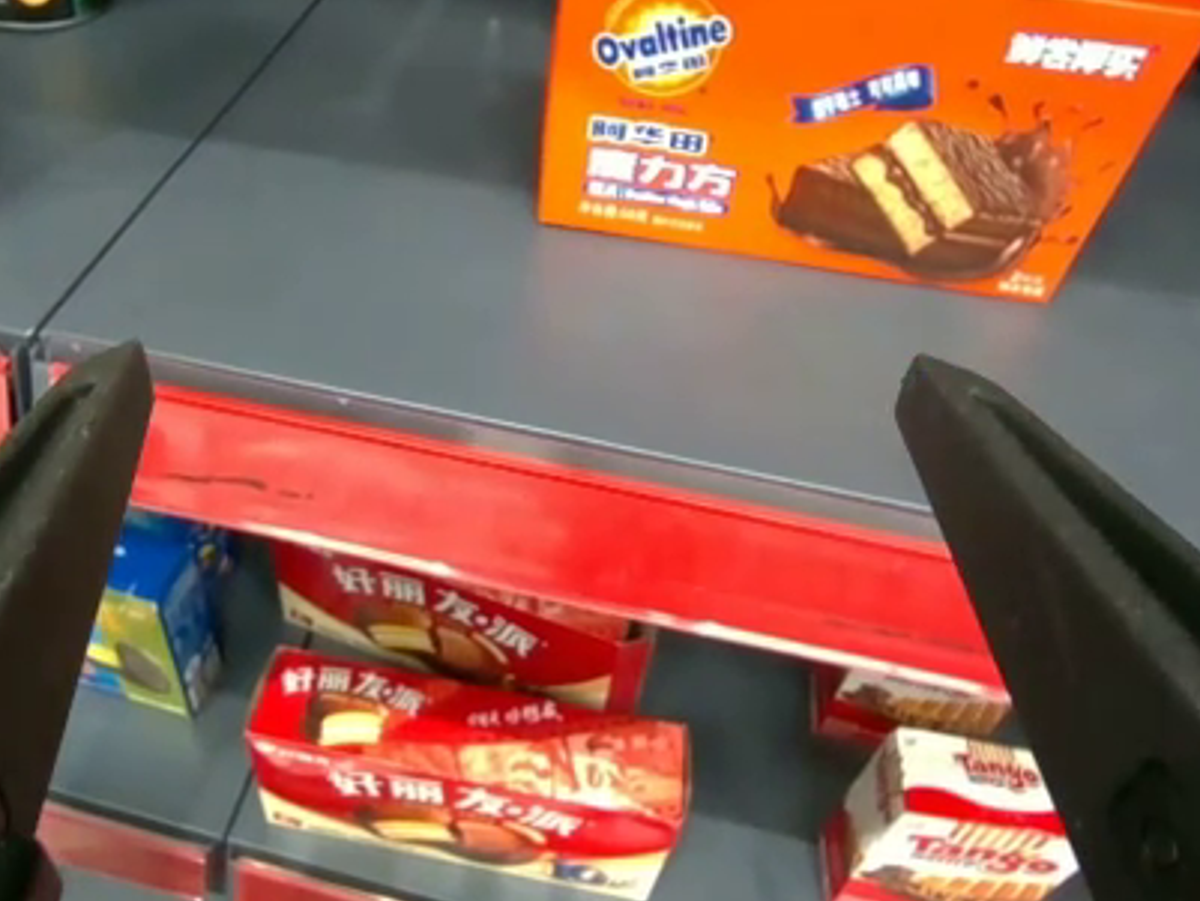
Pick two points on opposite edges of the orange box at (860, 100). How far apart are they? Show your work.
Physical size ≈ 17.3 cm
Opposite edges: (555, 64), (1143, 134)
Size in the image = √((1143 - 555)² + (134 - 64)²) = 592 px
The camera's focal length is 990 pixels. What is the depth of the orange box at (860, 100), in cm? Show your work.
Depth = focal length · physical size / size in the image = 990 · 17.3 / 592 = 28.9 cm
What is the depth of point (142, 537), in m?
0.580
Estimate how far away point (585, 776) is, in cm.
51.3
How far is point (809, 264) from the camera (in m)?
0.338
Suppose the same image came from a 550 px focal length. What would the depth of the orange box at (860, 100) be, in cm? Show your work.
Depth = focal length · physical size / size in the image = 550 · 17.3 / 592 = 16.1 cm
